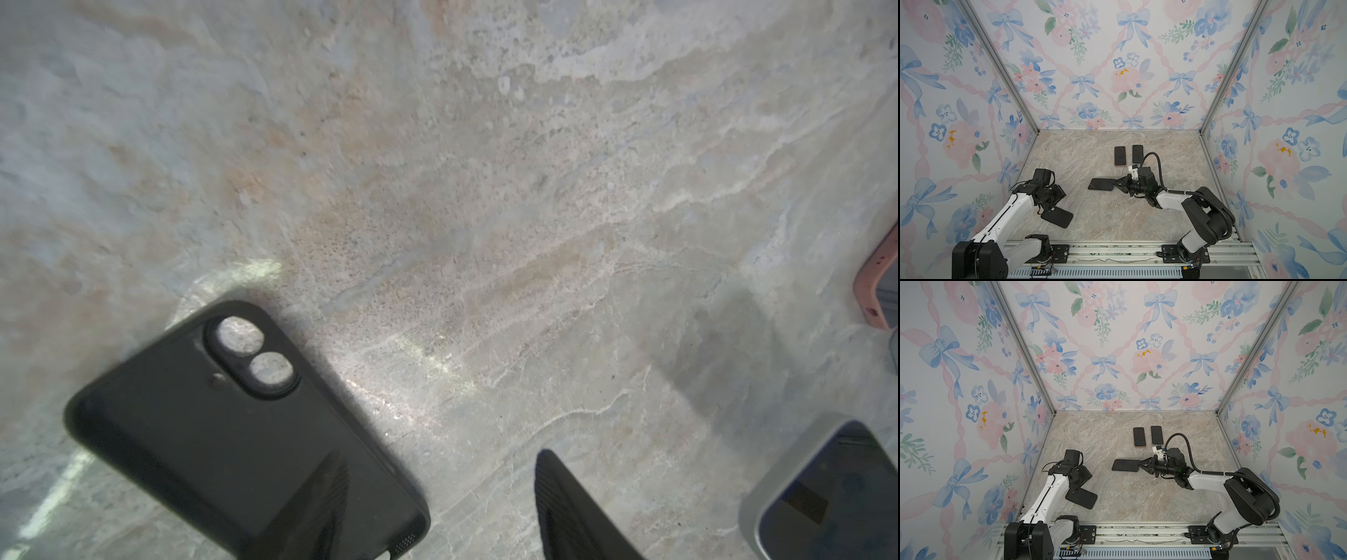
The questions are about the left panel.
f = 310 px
With respect to the gripper tips, the lateral displacement of the black phone case at pixel (233, 437) is 85 millimetres to the left.
Along the tool axis, the black phone case at pixel (233, 437) sits beyond the tool tip by 30 millimetres.
